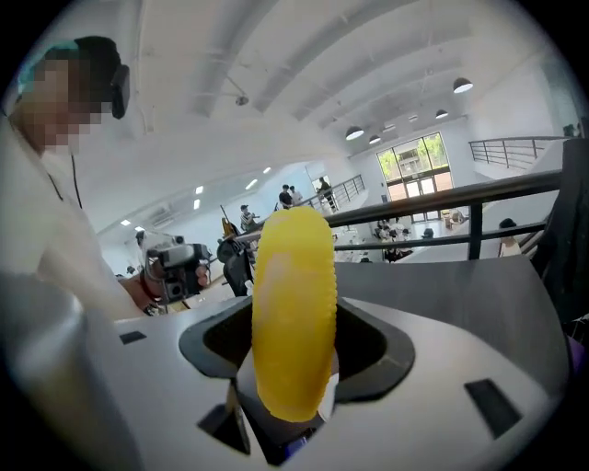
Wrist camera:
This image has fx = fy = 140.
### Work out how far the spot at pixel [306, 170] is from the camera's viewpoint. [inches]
Maybe 186.4 inches.

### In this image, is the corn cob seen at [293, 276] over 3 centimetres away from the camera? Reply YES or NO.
YES.

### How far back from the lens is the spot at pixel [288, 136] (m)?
Approximately 3.131 metres.

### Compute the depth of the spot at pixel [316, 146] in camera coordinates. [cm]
It's about 379.7 centimetres away.

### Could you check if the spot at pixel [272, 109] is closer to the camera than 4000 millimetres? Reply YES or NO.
YES.

